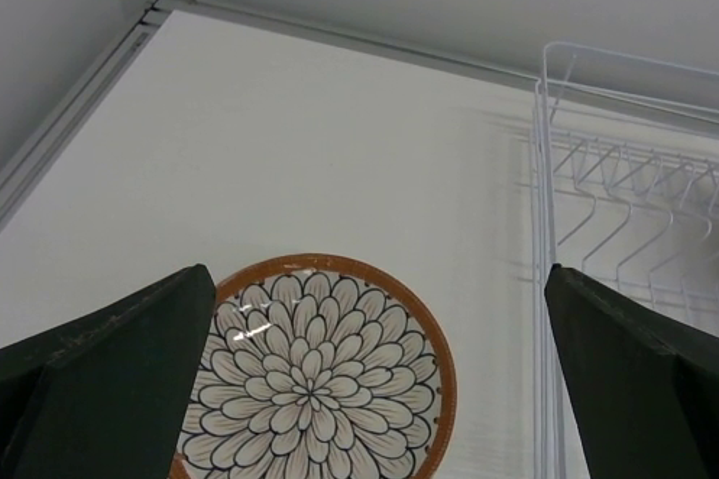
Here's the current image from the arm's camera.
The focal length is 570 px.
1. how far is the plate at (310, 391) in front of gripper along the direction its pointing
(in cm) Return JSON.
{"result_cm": 8.3}
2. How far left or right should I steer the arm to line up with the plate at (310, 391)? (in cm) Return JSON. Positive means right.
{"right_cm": -5.9}
